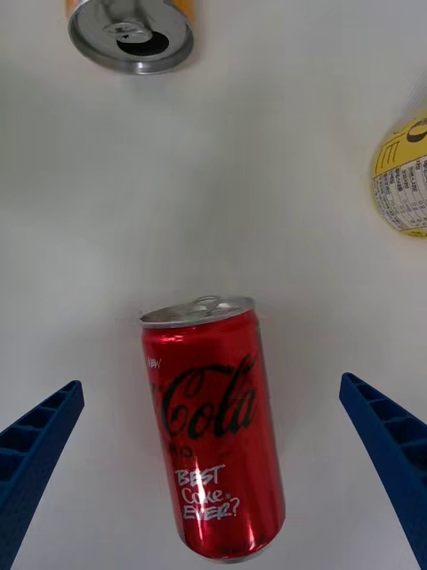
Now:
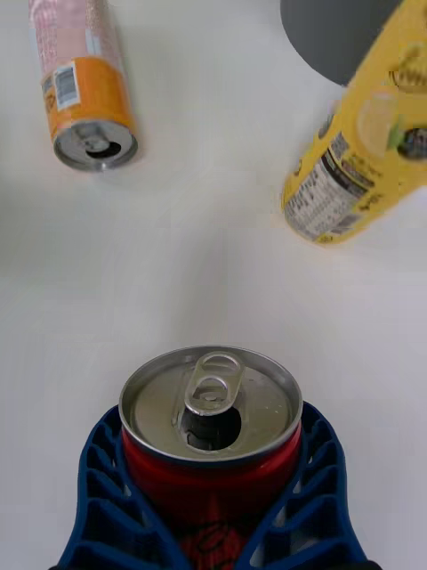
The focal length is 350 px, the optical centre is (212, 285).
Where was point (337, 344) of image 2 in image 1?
[388, 363]
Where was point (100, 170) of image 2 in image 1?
[134, 72]
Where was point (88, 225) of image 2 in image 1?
[108, 154]
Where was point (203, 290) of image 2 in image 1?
[243, 269]
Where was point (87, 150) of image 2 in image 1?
[118, 40]
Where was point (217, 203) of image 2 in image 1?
[286, 152]
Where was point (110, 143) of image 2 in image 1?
[154, 34]
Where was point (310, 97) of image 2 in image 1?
out of view
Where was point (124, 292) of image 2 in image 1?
[143, 254]
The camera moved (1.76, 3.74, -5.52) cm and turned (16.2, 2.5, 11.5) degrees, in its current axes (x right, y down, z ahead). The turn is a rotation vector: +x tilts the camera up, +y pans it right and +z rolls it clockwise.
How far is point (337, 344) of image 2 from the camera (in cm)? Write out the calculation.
Match in image 1: (388, 363)
Lens distortion: small
With the camera's turn undone = (388, 363) rotated by (-16.2, -2.5, -11.5) degrees = (408, 433)
Disparity in y = 433 − 344 = 89 px
Pixels from centre = 433 − 285 = 148 px
Depth = (focal length × move down − pixels from centre × move ahead) / disparity = (350 × 3.74 − 148 × (-5.52)) / 89 = (1309 − (-816.96)) / 89 = 2125.96 / 89 = 23.9 cm
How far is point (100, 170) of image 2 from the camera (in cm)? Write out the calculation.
Match in image 1: (134, 72)
Lens distortion: small
With the camera's turn undone = (134, 72) rotated by (-16.2, -2.5, -11.5) degrees = (100, 207)
Disparity in y = 207 − 170 = 37 px
Pixels from centre = 207 − 285 = -78 px
Depth = (focal length × move down − pixels from centre × move ahead) / disparity = (350 × 3.74 − (-78) × (-5.52)) / 37 = (1309 − 430.56) / 37 = 878.44 / 37 = 23.7 cm
